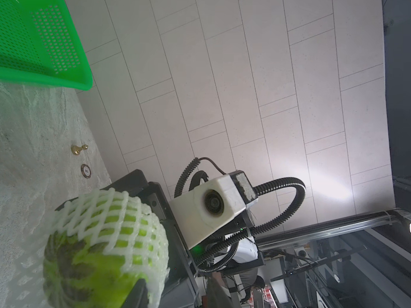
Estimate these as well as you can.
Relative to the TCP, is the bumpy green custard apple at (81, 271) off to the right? No
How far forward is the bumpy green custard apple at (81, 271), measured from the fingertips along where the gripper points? About 0.7cm
